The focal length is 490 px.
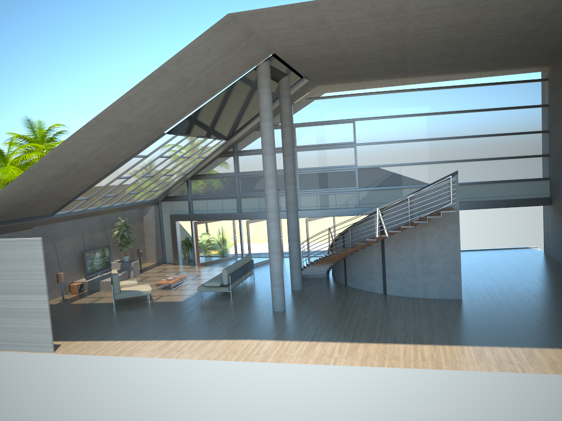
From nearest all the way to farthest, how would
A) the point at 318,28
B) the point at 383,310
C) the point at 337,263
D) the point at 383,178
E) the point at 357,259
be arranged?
the point at 318,28
the point at 383,310
the point at 357,259
the point at 337,263
the point at 383,178

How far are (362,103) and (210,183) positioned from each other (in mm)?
7183

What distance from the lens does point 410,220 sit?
46.0 feet

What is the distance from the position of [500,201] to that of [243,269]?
1006 cm

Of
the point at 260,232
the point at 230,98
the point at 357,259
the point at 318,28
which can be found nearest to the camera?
the point at 318,28

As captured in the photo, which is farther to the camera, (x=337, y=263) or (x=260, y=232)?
(x=260, y=232)

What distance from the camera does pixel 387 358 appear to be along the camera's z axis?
9931 mm

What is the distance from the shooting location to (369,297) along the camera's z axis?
571 inches

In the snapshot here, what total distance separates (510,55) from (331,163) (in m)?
7.20

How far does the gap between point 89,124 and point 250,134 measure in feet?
32.3

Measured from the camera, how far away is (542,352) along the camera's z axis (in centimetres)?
974

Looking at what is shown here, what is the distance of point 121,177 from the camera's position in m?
15.6

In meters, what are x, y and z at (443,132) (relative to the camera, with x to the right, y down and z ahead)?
(6.25, -2.98, 18.68)

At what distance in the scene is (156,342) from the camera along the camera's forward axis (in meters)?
11.8

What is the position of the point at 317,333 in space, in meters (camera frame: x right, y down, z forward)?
(0.88, 2.96, 11.74)

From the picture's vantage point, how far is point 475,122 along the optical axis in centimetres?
1856

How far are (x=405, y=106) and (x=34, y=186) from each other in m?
13.2

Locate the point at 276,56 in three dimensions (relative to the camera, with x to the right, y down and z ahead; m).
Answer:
(-0.13, -4.22, 13.30)

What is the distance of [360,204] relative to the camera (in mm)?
19275

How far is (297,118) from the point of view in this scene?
1945 cm

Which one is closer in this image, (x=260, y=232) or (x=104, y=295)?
(x=104, y=295)

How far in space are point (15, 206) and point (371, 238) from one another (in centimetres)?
963

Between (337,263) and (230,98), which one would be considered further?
(337,263)
